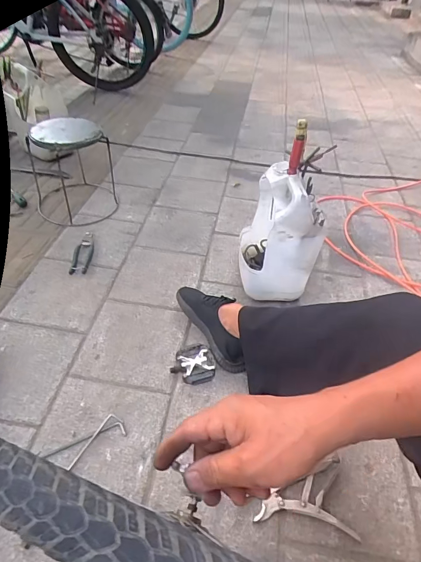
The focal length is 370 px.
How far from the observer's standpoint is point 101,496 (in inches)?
8.42

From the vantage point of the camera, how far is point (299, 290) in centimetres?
101.7

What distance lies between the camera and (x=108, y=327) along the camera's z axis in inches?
37.16

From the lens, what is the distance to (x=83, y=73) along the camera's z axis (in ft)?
6.69

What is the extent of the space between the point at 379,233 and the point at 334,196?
0.27m

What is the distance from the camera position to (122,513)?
20.7 centimetres

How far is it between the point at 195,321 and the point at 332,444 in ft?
2.11

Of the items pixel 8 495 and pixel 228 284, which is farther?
pixel 228 284

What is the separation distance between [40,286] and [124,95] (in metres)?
1.47

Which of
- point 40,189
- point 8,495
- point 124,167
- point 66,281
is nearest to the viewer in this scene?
point 8,495

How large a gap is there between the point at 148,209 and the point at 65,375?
69.4 cm

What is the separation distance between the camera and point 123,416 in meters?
0.78

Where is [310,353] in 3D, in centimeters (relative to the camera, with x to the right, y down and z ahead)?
(16.5, 11.9, 60.0)

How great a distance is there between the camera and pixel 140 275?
1.09 metres

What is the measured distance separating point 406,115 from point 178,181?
5.332ft

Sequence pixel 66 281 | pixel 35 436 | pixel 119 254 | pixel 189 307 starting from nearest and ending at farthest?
1. pixel 35 436
2. pixel 189 307
3. pixel 66 281
4. pixel 119 254

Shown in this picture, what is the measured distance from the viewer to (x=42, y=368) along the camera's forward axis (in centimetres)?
84.9

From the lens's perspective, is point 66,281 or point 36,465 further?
point 66,281

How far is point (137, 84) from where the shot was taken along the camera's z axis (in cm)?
214.1

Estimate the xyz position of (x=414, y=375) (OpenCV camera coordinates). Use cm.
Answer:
(17.6, 8.1, 31.6)

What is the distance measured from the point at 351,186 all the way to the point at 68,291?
3.991 ft

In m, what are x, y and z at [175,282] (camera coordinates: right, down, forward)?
(-0.103, 0.005, 1.077)

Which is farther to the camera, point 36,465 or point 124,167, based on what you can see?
point 124,167
